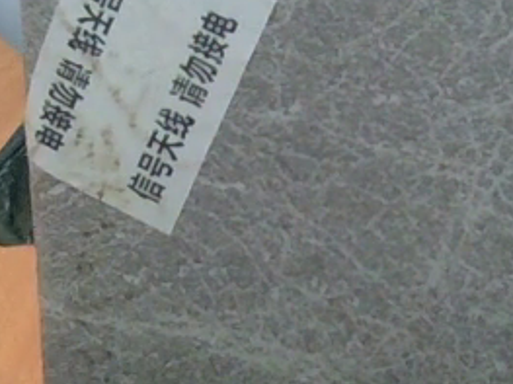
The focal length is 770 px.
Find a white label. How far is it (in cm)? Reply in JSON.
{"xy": [155, 34], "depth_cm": 7.2}
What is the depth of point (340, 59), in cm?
7.1
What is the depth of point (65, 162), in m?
0.07
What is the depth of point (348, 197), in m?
0.07
